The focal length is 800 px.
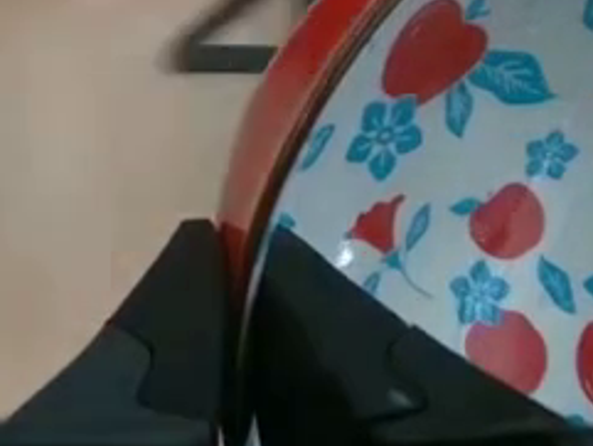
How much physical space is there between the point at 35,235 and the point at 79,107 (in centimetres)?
7.1

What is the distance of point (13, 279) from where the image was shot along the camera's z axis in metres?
0.377

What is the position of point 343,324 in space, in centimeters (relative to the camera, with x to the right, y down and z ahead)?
(0.4, 0.9, 7.9)

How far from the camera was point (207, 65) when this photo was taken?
1.423 ft

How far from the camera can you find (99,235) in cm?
40.0

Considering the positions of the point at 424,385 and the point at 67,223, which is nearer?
the point at 424,385

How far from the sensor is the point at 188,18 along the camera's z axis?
17.17 inches

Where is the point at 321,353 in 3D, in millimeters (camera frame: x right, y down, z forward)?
(2, 12, 75)

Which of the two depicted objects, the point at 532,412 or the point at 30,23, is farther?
the point at 30,23

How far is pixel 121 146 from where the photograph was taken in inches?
16.16

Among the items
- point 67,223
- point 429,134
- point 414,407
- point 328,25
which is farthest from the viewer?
point 67,223

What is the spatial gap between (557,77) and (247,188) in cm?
7.9

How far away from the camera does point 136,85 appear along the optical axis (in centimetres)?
41.8

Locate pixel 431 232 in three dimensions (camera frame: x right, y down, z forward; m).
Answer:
(0.023, 0.001, 0.151)

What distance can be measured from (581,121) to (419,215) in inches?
1.39

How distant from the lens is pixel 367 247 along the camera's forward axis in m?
0.143

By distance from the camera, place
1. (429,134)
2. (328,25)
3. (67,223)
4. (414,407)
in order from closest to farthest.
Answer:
1. (414,407)
2. (328,25)
3. (429,134)
4. (67,223)

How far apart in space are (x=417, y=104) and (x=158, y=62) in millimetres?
310

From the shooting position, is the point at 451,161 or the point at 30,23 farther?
the point at 30,23

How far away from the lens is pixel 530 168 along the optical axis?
15.7cm

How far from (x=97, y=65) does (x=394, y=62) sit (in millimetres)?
310

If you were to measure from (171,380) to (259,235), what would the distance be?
0.027 meters

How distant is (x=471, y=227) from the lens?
155 mm
